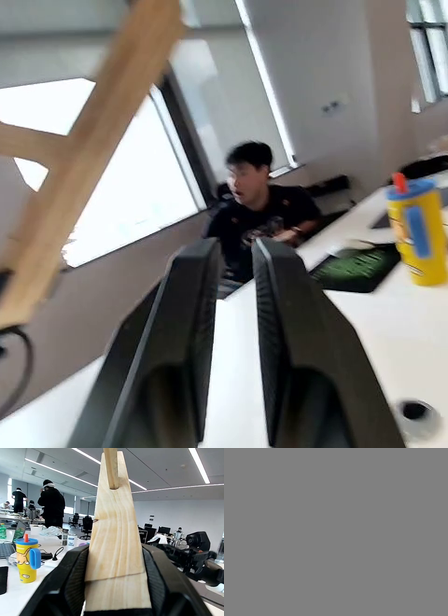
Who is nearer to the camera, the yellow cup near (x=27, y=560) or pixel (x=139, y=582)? pixel (x=139, y=582)
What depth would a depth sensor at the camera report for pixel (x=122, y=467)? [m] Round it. 0.15
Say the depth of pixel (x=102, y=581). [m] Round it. 0.07
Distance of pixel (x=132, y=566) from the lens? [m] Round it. 0.08
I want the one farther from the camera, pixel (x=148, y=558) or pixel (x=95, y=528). pixel (x=95, y=528)
